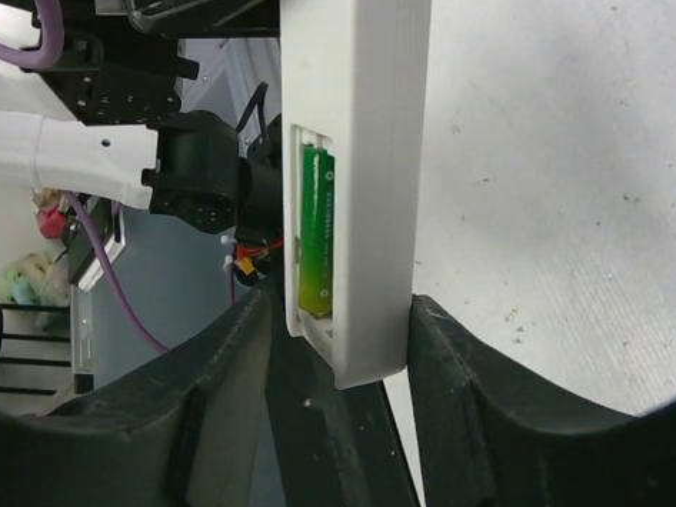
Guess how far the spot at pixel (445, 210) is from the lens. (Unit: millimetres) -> Roughly 418 millimetres.
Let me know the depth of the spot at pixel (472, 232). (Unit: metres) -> Maybe 0.396 metres.
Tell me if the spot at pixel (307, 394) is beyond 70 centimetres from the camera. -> No
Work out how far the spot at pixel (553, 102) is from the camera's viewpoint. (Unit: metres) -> Somewhere near 0.367 metres.
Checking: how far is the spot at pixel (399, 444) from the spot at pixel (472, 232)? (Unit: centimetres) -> It's about 16.2 centimetres.
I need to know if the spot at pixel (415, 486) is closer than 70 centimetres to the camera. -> Yes
